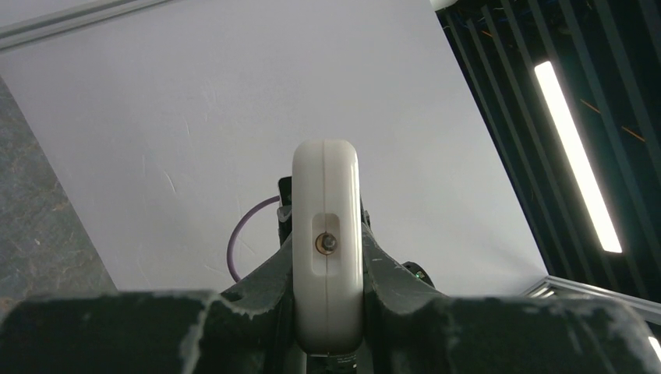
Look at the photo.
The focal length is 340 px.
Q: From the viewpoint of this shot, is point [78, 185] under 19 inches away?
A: no
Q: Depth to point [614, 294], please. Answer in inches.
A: 30.8
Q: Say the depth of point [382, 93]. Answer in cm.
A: 81.8
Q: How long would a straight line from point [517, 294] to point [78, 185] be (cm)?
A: 106.5
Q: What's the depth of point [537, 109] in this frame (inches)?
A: 84.6
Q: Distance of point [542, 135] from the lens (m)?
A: 2.151
